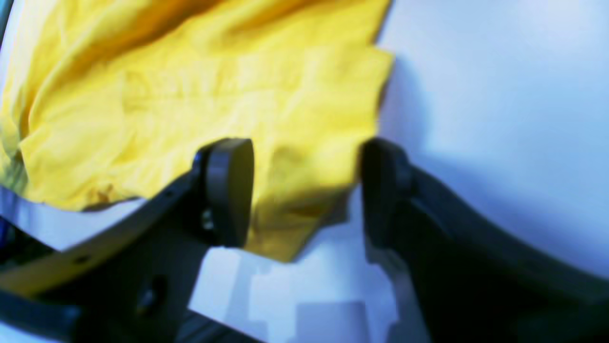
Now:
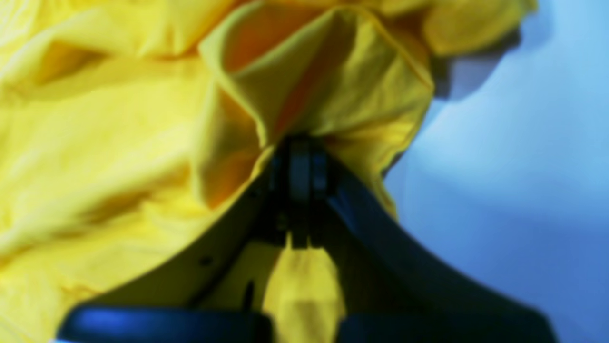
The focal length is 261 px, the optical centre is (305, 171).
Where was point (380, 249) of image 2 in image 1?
on the gripper
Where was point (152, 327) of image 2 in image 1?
on the gripper
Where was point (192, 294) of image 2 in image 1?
on the gripper
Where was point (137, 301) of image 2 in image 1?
on the gripper
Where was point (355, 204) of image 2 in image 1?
on the gripper
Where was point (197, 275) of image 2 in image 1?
on the gripper
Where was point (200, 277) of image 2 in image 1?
on the gripper
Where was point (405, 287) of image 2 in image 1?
on the gripper
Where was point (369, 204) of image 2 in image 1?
on the gripper
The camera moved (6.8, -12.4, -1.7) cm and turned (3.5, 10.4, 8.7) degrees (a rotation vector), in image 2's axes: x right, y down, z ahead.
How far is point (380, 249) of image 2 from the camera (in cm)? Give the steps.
In image 1: it moves with the camera, so can't triangulate
Estimated depth ≈ 6.1 cm
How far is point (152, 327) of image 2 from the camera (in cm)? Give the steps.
In image 1: it moves with the camera, so can't triangulate
Estimated depth ≈ 3.8 cm
